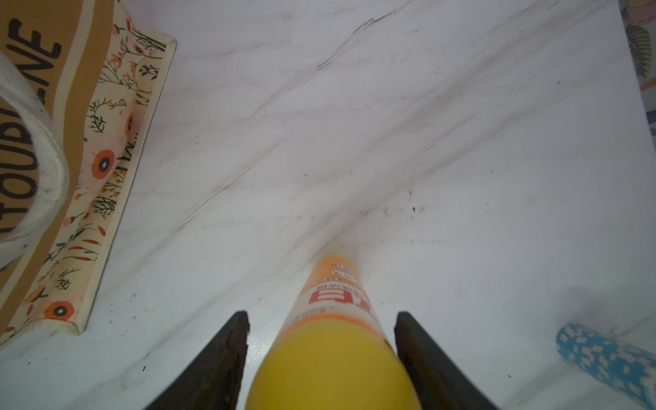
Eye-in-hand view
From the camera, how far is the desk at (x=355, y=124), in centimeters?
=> Roughly 27.8 cm.
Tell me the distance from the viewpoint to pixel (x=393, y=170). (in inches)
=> Roughly 10.6 in.
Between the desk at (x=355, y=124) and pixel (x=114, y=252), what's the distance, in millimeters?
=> Roughly 330 mm.
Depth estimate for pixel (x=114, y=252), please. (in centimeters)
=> Roughly 28.2 cm.
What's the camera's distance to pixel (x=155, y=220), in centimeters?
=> Roughly 28.3 cm.
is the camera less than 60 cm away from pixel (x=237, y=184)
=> Yep.
